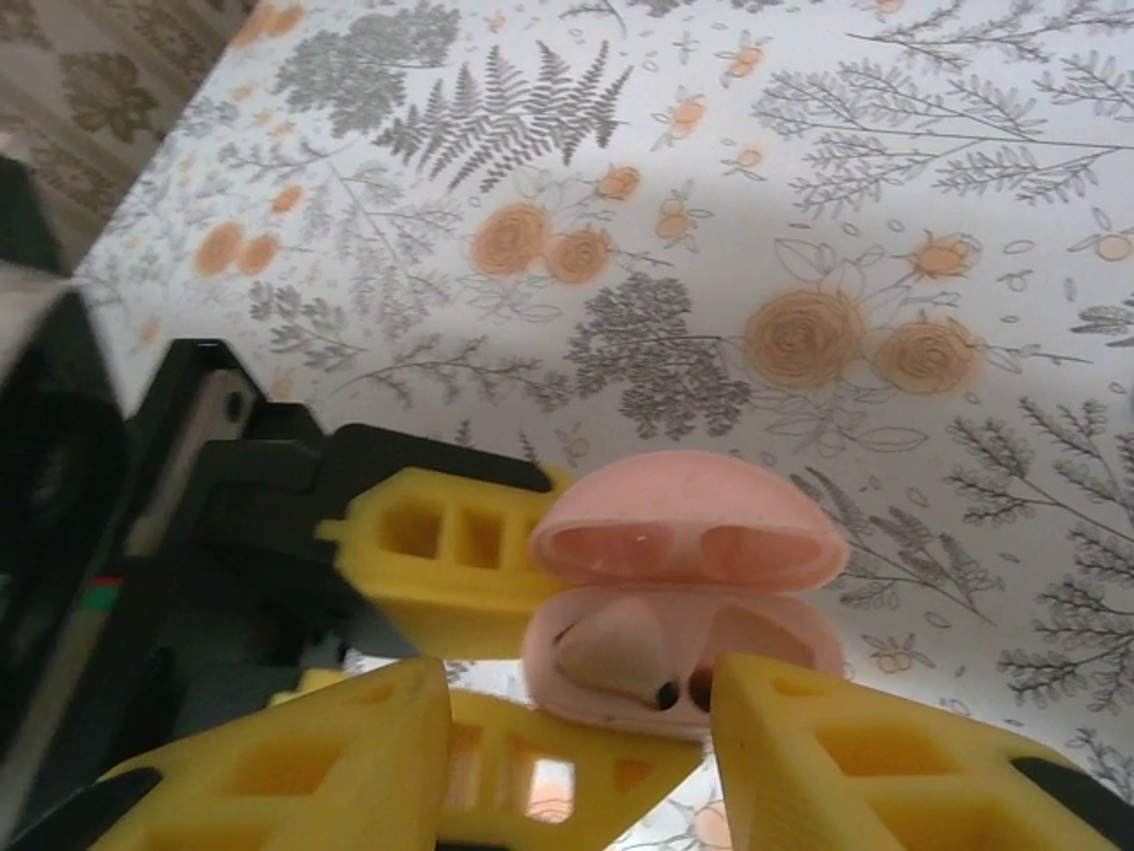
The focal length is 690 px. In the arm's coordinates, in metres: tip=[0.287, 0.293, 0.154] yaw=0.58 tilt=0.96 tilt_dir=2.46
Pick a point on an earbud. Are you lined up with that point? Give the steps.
Earbud: pixel (608, 648)
Where the gripper would land if lowered straight down: (602, 693)
Offset right in the image ≈ 0.002 m
Offset up in the image ≈ 0.006 m
Image right, in the arm's axes = (cos(yaw), sin(yaw)) = (cos(0.58), sin(0.58)) = (0.836, 0.548)
Image up, in the arm's axes = (-sin(yaw), cos(yaw)) = (-0.548, 0.836)
Move = offset right · image right + offset up · image up = 0.002 · (0.836, 0.548) + 0.006 · (-0.548, 0.836) = (-0.002, 0.006) m
Goal = tip + move = (0.287, 0.293) + (-0.002, 0.006) = (0.285, 0.299) m
Distance to move = √((-0.002)² + 0.006²) = 0.006 m
Lined up (within 0.02 m)? 0.006 < 0.02, so yes
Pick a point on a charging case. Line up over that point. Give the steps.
Charging case: pixel (683, 532)
Where the gripper would land if lowered straight down: (602, 693)
Offset right in the image ≈ 0.015 m
Offset up in the image ≈ 0.020 m
Image right, in the arm's axes = (cos(yaw), sin(yaw)) = (cos(0.58), sin(0.58)) = (0.836, 0.548)
Image up, in the arm's axes = (-sin(yaw), cos(yaw)) = (-0.548, 0.836)
Move = offset right · image right + offset up · image up = 0.015 · (0.836, 0.548) + 0.020 · (-0.548, 0.836) = (0.002, 0.025) m
Goal = tip + move = (0.287, 0.293) + (0.002, 0.025) = (0.289, 0.318) m
Distance to move = √(0.002² + 0.025²) = 0.025 m
Already lined up (within 0.02 m)? 0.025 ≥ 0.02, so no
